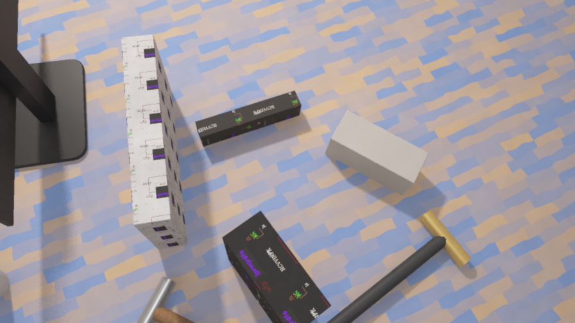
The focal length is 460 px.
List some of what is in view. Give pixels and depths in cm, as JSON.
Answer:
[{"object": "box", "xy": [273, 272], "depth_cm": 61.7}, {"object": "hammer", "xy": [407, 268], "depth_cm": 79.8}]

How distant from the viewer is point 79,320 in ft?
2.47

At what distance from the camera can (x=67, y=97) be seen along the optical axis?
0.89 m

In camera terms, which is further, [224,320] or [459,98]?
[459,98]

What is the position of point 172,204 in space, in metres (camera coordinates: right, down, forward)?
(-0.172, 0.064, 0.686)

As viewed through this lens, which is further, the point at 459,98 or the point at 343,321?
the point at 459,98

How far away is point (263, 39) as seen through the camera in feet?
3.22

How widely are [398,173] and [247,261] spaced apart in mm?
337

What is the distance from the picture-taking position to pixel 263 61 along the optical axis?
0.96 meters

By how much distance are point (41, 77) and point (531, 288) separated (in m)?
1.01

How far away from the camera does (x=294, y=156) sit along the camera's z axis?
887mm

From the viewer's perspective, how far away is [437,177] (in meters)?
0.89

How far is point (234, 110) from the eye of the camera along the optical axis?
2.834 feet

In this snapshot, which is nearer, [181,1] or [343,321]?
[343,321]

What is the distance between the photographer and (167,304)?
77.2 cm

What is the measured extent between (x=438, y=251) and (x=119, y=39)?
761 millimetres

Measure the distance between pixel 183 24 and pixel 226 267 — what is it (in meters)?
0.53

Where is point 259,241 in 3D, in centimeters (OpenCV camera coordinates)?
(-3.9, 11.1, 63.1)
